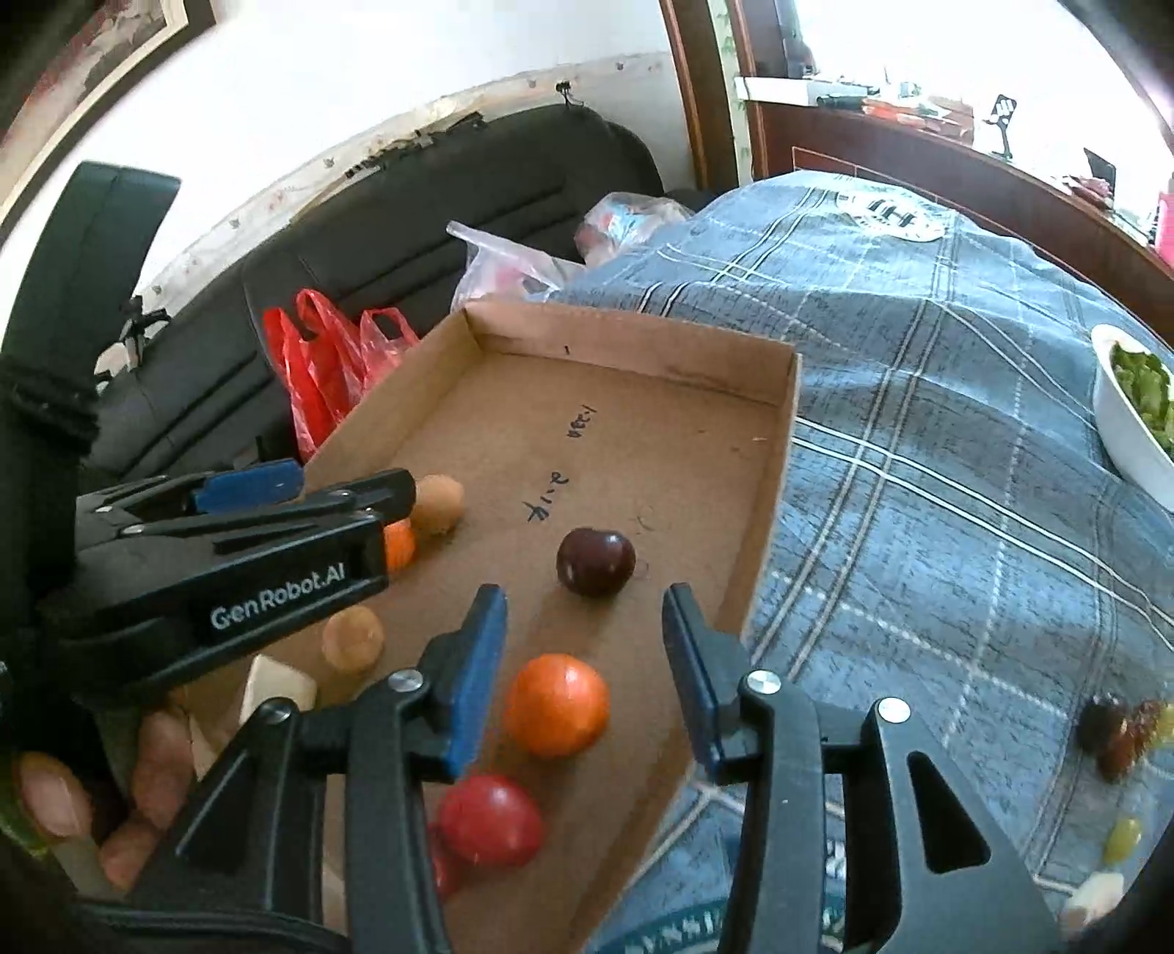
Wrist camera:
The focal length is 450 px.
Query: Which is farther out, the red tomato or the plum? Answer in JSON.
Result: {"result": "plum"}
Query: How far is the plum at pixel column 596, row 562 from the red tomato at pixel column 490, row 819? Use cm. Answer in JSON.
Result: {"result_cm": 9}
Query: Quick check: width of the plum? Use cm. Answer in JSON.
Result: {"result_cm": 3}
